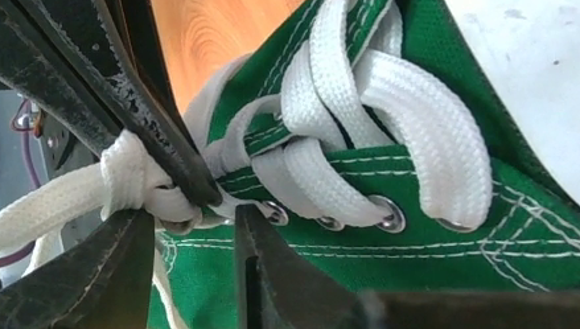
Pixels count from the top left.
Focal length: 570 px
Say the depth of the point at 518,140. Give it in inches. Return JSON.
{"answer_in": 3.8}
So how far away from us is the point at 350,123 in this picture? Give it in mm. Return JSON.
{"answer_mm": 117}
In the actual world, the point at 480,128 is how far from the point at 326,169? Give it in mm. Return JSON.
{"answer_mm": 33}
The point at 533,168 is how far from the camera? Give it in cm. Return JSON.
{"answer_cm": 9.6}
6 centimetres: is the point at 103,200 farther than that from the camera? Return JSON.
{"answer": true}
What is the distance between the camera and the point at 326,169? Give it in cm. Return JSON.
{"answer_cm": 12.2}
